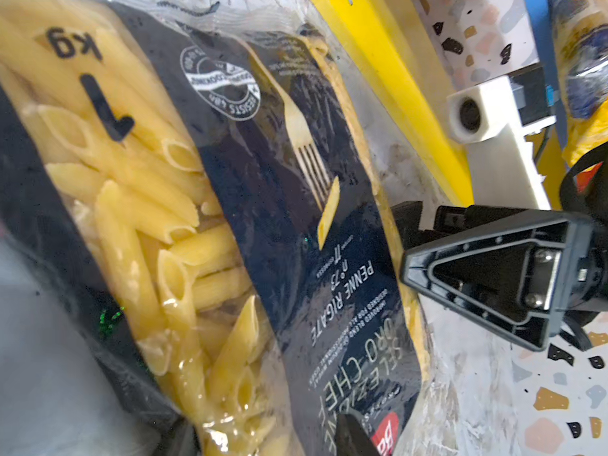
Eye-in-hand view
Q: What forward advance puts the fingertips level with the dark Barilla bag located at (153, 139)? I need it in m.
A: 0.051 metres more.
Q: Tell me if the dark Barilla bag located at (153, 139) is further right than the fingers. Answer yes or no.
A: no
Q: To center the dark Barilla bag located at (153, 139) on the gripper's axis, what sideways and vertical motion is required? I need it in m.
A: You'd move 0.036 metres to the left and 0.068 metres up.
